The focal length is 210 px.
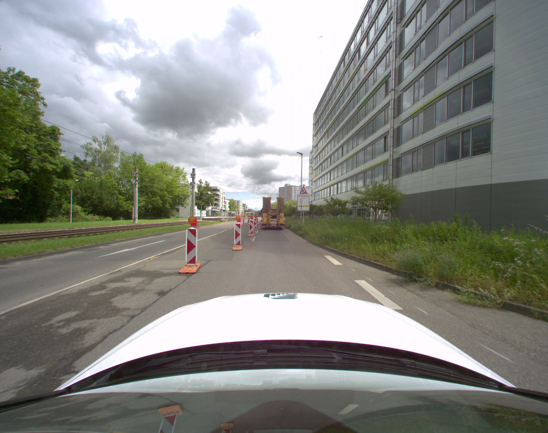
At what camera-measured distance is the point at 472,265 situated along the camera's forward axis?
4.02m

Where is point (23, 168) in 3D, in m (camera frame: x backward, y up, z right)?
(-24.70, 5.59, -30.62)

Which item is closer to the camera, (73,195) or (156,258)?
(156,258)

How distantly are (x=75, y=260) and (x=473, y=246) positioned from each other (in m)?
11.8

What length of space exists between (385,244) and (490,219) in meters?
12.2

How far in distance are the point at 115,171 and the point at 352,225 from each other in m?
53.9

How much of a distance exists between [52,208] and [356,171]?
45.1 m

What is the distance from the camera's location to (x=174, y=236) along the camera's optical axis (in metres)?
15.1

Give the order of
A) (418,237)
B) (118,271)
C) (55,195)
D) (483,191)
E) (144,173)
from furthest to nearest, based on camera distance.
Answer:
1. (144,173)
2. (55,195)
3. (483,191)
4. (418,237)
5. (118,271)

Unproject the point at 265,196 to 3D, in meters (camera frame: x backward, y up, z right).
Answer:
(-21.43, 1.98, -1.29)

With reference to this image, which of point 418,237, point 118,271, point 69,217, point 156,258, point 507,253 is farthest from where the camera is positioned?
point 69,217

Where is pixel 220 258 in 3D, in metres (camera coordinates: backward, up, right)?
(-7.31, -1.52, -2.05)

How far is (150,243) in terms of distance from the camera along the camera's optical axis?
10.9 meters

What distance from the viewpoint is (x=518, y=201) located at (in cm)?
1216

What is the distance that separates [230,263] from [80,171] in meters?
54.7

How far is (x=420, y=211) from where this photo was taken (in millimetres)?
18467

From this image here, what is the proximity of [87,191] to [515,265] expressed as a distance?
170ft

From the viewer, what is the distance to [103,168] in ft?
156

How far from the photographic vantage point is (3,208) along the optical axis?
2429cm

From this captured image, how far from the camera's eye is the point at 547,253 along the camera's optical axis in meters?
3.78

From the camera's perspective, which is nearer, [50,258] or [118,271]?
[118,271]

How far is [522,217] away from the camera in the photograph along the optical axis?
12.0 meters

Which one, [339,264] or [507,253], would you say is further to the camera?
[339,264]
